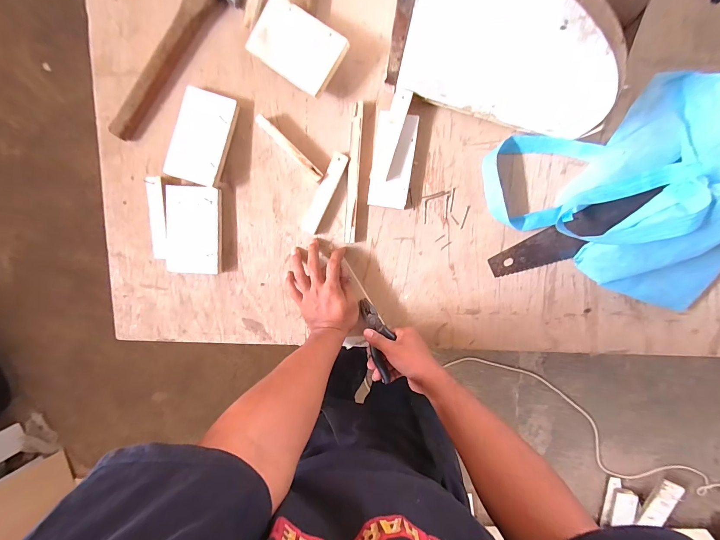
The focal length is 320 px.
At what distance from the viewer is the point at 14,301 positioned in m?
1.276

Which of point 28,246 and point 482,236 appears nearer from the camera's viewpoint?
point 482,236

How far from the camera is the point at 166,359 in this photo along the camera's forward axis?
54.35 inches

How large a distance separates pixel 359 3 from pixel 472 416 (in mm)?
637

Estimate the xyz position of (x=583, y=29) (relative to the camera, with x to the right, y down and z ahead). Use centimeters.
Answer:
(19.8, -21.3, 28.9)

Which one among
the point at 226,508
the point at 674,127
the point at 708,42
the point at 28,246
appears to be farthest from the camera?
the point at 28,246

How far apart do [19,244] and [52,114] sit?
507 millimetres

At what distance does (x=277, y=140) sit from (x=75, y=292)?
1.323m

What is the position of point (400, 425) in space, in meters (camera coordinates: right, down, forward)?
(0.072, 0.277, 0.573)

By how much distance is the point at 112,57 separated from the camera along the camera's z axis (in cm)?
53.5

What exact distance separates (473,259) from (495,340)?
15.9cm

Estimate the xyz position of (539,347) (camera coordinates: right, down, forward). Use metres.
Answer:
(0.328, 0.142, 0.592)

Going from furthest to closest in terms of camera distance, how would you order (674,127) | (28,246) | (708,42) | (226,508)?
1. (28,246)
2. (708,42)
3. (674,127)
4. (226,508)

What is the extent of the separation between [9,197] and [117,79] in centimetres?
112.2

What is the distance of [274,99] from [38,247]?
1.311m

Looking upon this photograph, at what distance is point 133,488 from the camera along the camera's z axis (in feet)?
0.791

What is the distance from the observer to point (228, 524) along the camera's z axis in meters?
0.229

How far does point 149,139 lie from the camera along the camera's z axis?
0.555 metres

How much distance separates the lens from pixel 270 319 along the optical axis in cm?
59.4

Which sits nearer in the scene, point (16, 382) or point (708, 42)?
point (708, 42)

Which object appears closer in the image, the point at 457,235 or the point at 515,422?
the point at 457,235

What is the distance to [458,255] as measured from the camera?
0.571m

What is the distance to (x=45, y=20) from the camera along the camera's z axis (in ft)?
3.638
